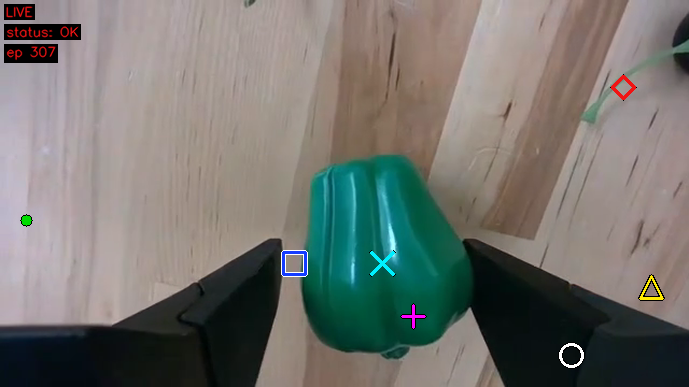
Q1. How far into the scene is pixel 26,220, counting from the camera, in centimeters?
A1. ~12.0 cm

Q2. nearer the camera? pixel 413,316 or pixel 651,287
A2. pixel 413,316

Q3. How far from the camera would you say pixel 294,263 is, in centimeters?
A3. ~12.6 cm

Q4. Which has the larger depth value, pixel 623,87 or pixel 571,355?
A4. pixel 623,87

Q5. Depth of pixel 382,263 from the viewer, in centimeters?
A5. ~8.3 cm

